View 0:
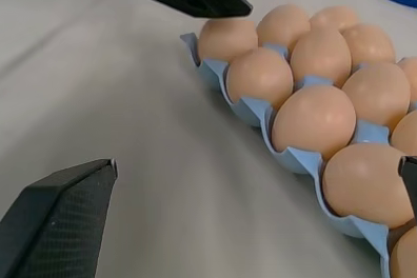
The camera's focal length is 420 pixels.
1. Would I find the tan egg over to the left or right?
Right
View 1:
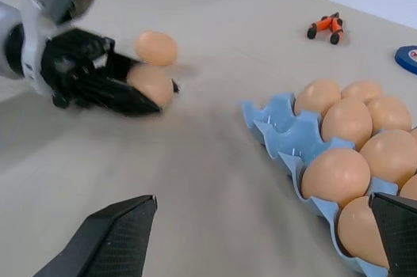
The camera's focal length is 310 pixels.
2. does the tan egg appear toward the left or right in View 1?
Right
